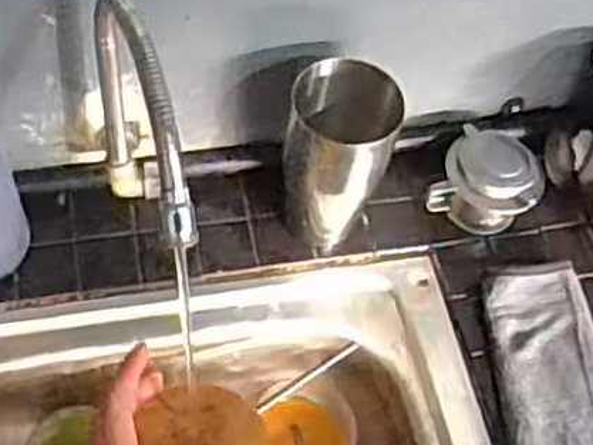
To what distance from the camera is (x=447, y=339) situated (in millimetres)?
756

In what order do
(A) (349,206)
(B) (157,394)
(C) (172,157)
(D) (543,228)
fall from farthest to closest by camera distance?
(D) (543,228), (A) (349,206), (B) (157,394), (C) (172,157)

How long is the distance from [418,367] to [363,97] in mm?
226

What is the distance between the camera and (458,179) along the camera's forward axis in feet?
2.546

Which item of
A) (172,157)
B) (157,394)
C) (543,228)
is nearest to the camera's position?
(172,157)

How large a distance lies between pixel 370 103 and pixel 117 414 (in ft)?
0.969

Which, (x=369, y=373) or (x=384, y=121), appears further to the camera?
(x=369, y=373)

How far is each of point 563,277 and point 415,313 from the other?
0.412ft

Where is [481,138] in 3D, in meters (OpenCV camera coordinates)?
(0.160, -0.074, 0.795)

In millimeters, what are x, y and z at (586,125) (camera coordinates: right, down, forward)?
(263, -89, 838)

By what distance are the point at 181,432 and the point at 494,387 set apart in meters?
0.284

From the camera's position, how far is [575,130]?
2.763 ft

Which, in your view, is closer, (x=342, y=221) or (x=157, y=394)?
(x=157, y=394)

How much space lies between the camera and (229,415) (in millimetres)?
582

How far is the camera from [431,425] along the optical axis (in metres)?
0.720

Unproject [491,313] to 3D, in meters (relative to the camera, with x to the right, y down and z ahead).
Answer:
(0.156, 0.072, 0.751)

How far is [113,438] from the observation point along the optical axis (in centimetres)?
50.7

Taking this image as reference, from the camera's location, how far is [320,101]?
26.61 inches

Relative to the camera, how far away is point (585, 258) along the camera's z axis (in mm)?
821

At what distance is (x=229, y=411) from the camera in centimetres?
58.5

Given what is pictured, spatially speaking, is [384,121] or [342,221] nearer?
[384,121]

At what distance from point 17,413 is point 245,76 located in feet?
1.130

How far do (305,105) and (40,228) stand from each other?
0.854 ft
